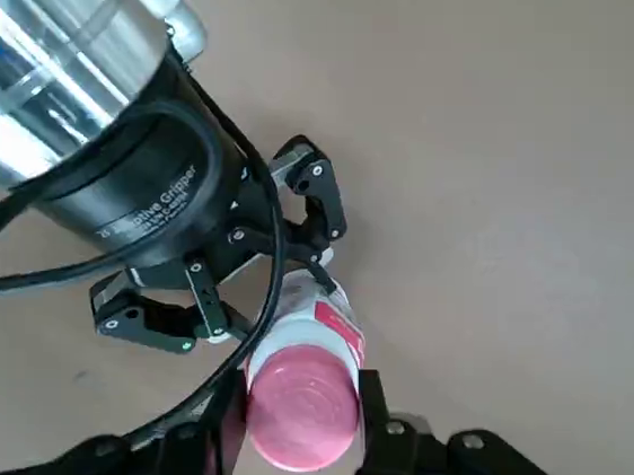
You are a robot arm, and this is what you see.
**Question:** Find the distance between the surface at (238, 194) and the pink cap at (301, 404).
a) 66 mm
b) 30 mm
c) 98 mm
d) 44 mm
**Answer:** c) 98 mm

**Question:** Find the distance between the surface at (465, 111) and the surface at (165, 263).
a) 83 mm
b) 249 mm
c) 172 mm
d) 119 mm
**Answer:** b) 249 mm

**Question:** Find the distance between the surface at (572, 43) and the surface at (492, 158).
a) 107 mm
b) 63 mm
**Answer:** a) 107 mm

**Question:** Find the distance between the surface at (612, 381) and the surface at (326, 174).
a) 305 mm
b) 160 mm
**Answer:** a) 305 mm

**Question:** Judge whether the pink cap at (301, 404) lies more than 310 mm away from the camera.
a) Yes
b) No
**Answer:** b) No

**Question:** Find the depth of the surface at (465, 111).
a) 331 mm
b) 1334 mm
c) 165 mm
d) 665 mm
**Answer:** a) 331 mm

**Question:** depth from camera for the surface at (238, 194)
a) 201 mm
b) 132 mm
c) 87 mm
d) 304 mm
**Answer:** a) 201 mm

**Question:** I wonder if the surface at (612, 381) is further away from the camera than the surface at (326, 174).
a) No
b) Yes
**Answer:** b) Yes

